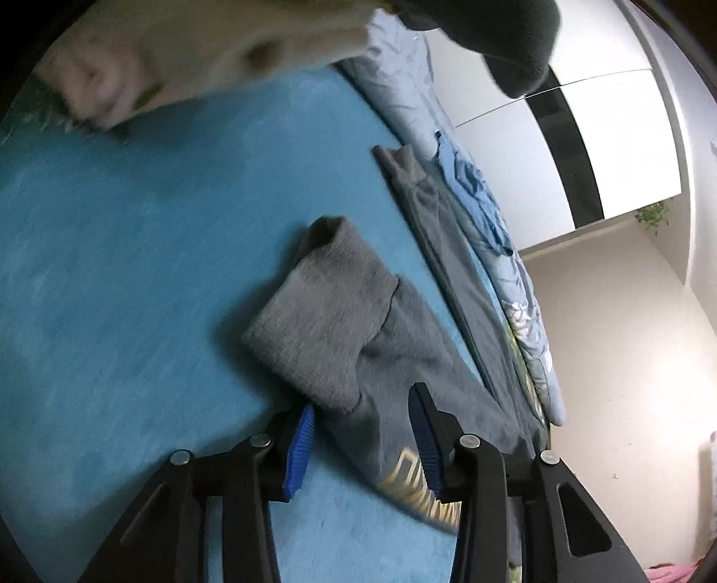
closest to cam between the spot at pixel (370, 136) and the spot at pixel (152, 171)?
The nearer one is the spot at pixel (152, 171).
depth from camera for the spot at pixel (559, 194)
Roughly 1382 mm.
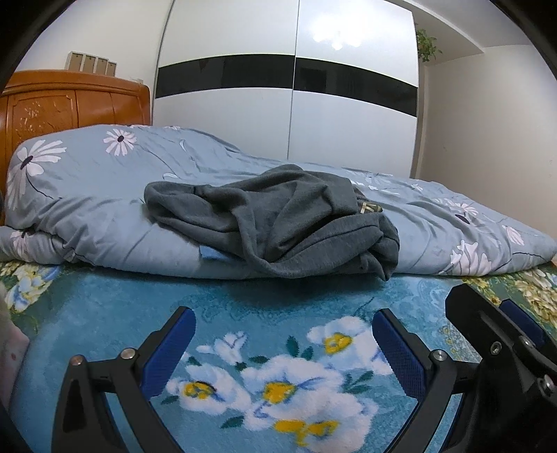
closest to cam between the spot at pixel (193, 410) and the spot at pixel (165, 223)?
The nearer one is the spot at pixel (193, 410).
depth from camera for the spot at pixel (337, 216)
Roughly 246 mm.
